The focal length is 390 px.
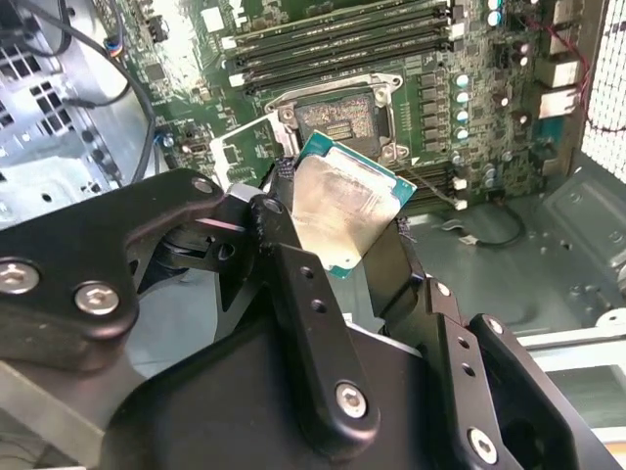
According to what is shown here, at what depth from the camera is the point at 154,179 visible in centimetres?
9.5

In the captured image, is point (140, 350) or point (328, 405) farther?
point (140, 350)

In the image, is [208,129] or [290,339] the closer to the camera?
[290,339]

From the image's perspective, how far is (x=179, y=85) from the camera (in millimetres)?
284

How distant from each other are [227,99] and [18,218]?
0.164m

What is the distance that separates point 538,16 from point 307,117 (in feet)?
0.537

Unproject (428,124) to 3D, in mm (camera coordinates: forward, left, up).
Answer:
(292, -89, 82)

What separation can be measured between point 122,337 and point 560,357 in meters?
0.247

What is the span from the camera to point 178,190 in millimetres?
96

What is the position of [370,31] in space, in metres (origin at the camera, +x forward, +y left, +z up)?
(0.259, -0.040, 0.135)

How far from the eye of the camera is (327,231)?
15.2 centimetres

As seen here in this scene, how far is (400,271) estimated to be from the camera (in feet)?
0.426

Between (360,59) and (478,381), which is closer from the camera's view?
(478,381)

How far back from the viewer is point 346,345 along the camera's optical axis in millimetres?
72

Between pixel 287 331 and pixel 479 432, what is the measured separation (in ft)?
0.127

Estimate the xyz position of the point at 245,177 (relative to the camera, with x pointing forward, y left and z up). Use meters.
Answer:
(0.327, 0.056, 0.047)

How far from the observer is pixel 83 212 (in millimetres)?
75

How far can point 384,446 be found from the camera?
0.064 m

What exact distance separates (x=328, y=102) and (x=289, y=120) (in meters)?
0.032

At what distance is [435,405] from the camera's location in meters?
0.075

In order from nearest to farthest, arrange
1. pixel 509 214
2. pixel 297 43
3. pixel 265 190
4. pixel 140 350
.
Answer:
1. pixel 265 190
2. pixel 297 43
3. pixel 140 350
4. pixel 509 214

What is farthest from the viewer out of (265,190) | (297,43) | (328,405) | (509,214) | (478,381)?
(509,214)

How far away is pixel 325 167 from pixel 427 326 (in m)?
0.065
